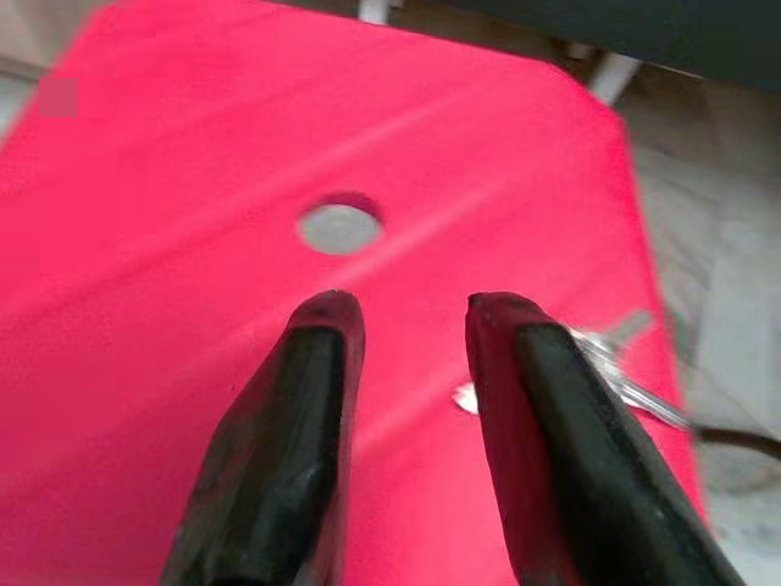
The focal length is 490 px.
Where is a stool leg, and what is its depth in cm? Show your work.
Position in the image: (616, 67)
Endpoints: (599, 65), (626, 84)
Size in the image = √((626 - 599)² + (84 - 65)²) = 33 px
Real size ≈ 5.3 cm
Depth = focal length · real size / size in the image = 490 · 5.3 / 33 = 78.7 cm
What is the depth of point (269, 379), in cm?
6.5
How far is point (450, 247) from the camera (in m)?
0.200
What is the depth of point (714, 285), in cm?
81.2
